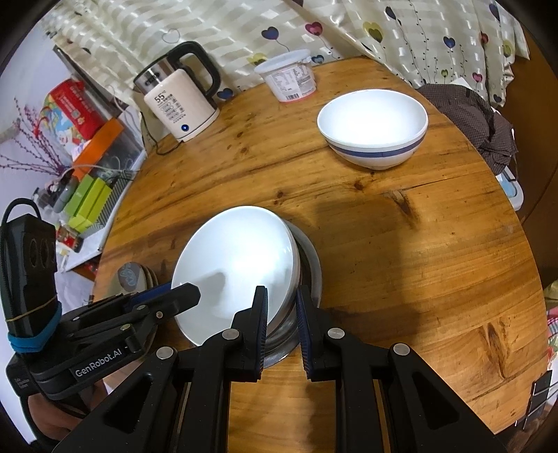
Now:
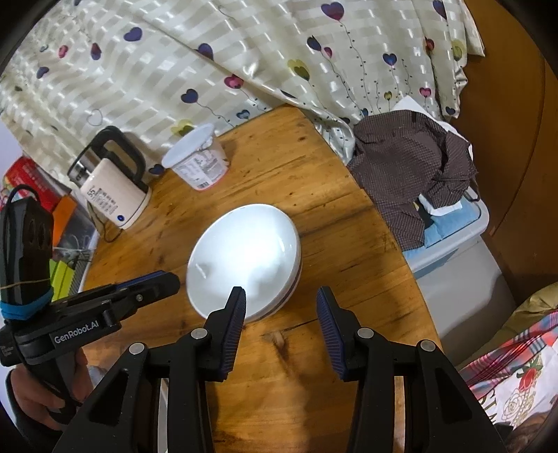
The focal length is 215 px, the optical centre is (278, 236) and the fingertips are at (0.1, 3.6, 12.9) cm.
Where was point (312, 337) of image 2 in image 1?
[428, 195]
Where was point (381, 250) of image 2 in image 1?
[466, 148]
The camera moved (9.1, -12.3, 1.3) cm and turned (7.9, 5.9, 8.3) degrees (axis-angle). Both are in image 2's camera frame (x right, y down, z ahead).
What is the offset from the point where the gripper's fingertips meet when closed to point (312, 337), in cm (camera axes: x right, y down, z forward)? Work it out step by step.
In image 1: (428, 195)
Lens distortion: too large to triangulate
Depth by eye: about 17.3 cm
Right of the camera: about 3.0 cm
Down from the camera: about 8.8 cm
Offset = (right, down, depth) - fingertips = (3.0, 8.8, 17.3) - (0.1, 3.6, 12.9) = (2.9, 5.2, 4.4) cm
Between the fingers? no
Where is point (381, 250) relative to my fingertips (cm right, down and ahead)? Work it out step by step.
In image 1: (466, 148)
Lens distortion: too large to triangulate
Depth by eye: about 18.9 cm
Right of the camera: about 9.9 cm
Down from the camera: about 1.3 cm
Offset = (right, down, depth) - fingertips = (9.9, 1.3, 18.9) - (0.1, 3.6, 12.9) = (9.8, -2.3, 6.0) cm
Between the fingers? no
